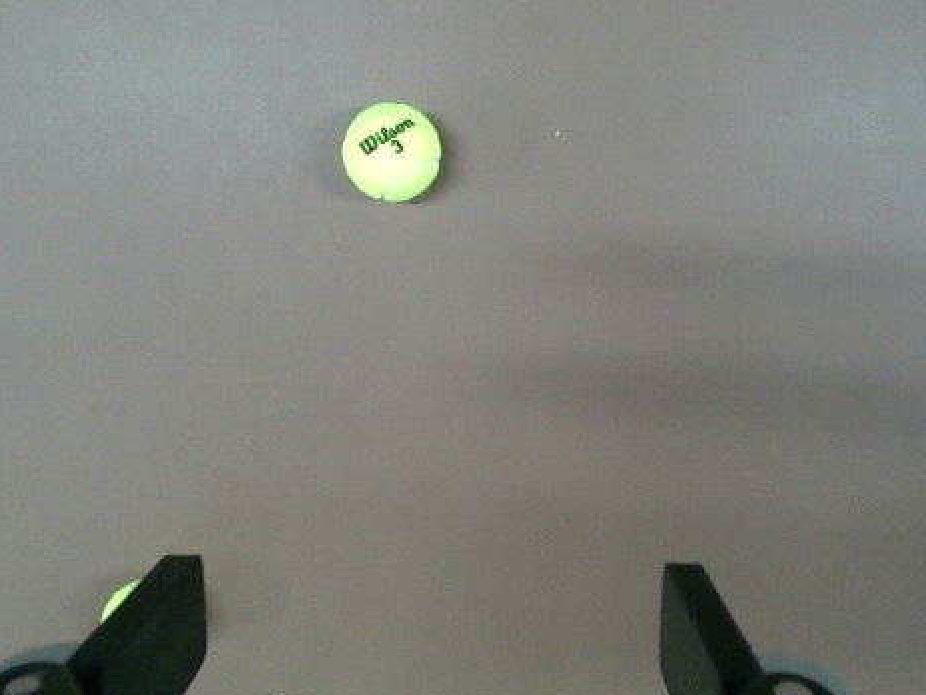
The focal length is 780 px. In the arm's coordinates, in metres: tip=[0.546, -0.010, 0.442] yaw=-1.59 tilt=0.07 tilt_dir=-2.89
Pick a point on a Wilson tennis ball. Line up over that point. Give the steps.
Wilson tennis ball: at (389, 143)
Where the gripper would land: (459, 305)
Error right in the image ≈ -0.042 m
Error up in the image ≈ 0.121 m
Image right, in the arm's axes = (cos(yaw), sin(yaw)) = (cos(-1.59), sin(-1.59)) = (-0.019, -1.000)
Image up, in the arm's axes = (-sin(yaw), cos(yaw)) = (1.000, -0.019)
Move = error right × image right + error up × image up = -0.042 × (-0.019, -1.000) + 0.121 × (1.000, -0.019) = (0.122, 0.040) m
Target = tip + move = (0.546, -0.010) + (0.122, 0.040) = (0.668, 0.030) m
Distance to move = √(0.122² + 0.040²) = 0.128 m
Lined up before the move (within 0.02 m)? 0.128 ≥ 0.02, so no
